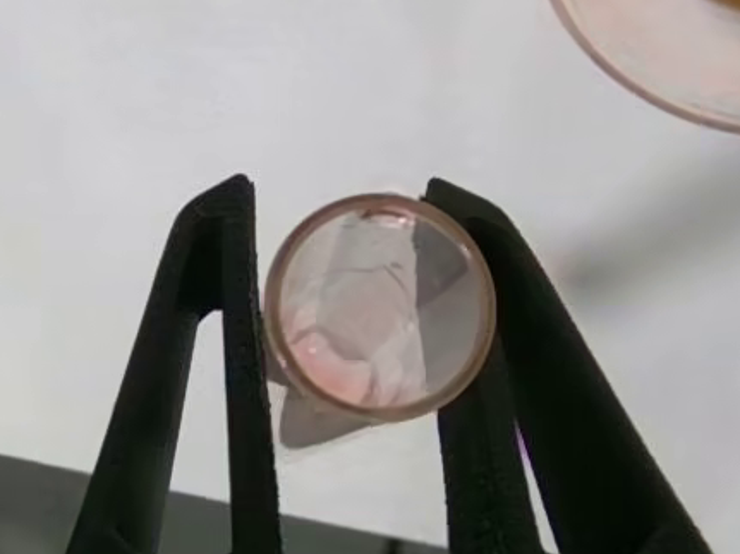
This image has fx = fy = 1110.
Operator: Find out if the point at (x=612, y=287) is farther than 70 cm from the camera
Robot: No
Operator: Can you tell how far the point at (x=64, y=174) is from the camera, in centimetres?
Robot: 37.0 cm
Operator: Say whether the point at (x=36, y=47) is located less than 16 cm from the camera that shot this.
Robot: No
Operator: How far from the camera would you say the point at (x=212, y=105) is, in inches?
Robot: 12.9 in
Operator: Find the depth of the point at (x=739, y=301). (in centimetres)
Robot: 29.6 cm
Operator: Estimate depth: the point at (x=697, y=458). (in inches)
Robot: 13.1 in
